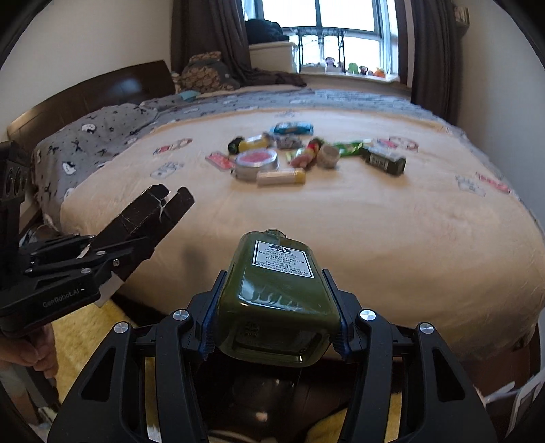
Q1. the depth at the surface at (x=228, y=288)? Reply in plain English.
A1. Looks like 8.4 cm.

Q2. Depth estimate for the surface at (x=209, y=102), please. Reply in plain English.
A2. About 107.4 cm from the camera.

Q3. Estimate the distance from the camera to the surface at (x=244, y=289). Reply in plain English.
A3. 8.4 cm or so.

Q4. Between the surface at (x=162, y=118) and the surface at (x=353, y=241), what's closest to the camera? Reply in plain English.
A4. The surface at (x=353, y=241), it seems.

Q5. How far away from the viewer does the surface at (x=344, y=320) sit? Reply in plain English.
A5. I'd say 7.6 cm.

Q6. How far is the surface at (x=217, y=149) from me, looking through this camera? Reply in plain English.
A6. It's roughly 43.2 cm from the lens.

